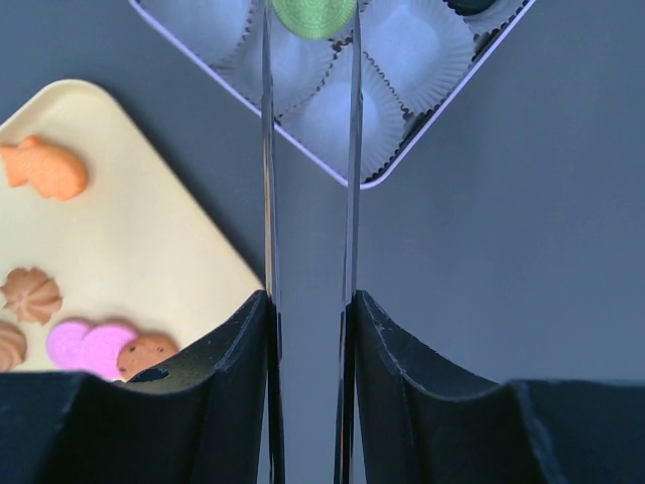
- Seen from the camera, does reaching the pink cookie @ (66, 337) from its right put the hand between the green cookie @ (312, 19) and the pink cookie @ (66, 337)?
- Yes
- To drag the pink cookie @ (66, 337) toward the centre of the photo, which way should it be pulled, right or left?
- Right
- If depth keying removed only the more distant of the pink cookie @ (66, 337) and the green cookie @ (312, 19), would the green cookie @ (312, 19) stay in the picture?
- Yes
